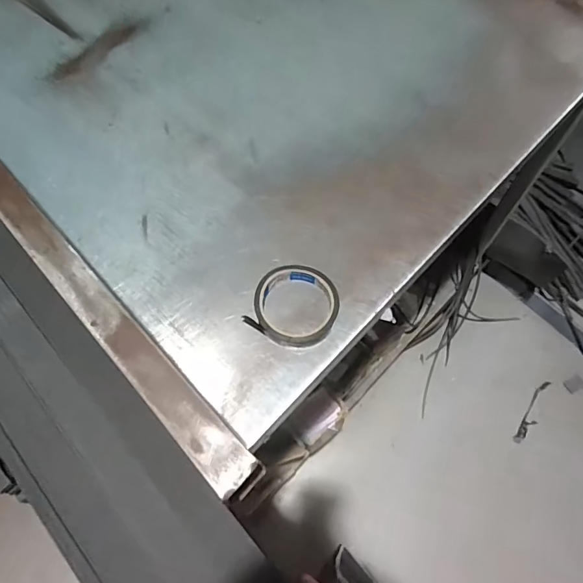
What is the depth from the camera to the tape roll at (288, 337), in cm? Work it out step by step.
Opposite edges: (257, 286), (333, 324)
Physical size parallel to the image plane ~ 9.4 cm
Size in pixels = sqrt((333 - 257)**2 + (324 - 286)**2) = 85 px
Focal length ~ 430 px
Distance = focal length * physical size / size in pixels = 430 * 9.4 / 85 = 47.6 cm
